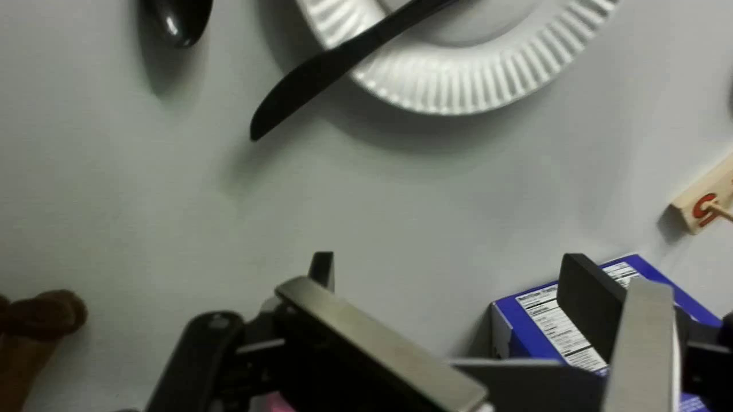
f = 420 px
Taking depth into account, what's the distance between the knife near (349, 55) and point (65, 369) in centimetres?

roughly 32.1 cm

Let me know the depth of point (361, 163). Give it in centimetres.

roughly 30.2 cm

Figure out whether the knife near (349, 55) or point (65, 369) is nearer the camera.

the knife near (349, 55)

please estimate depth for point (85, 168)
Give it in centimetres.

roughly 25.9 cm

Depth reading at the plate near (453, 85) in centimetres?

roughly 27.7 cm

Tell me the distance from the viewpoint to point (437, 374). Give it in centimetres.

roughly 8.0 cm

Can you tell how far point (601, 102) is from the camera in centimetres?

roughly 32.4 cm

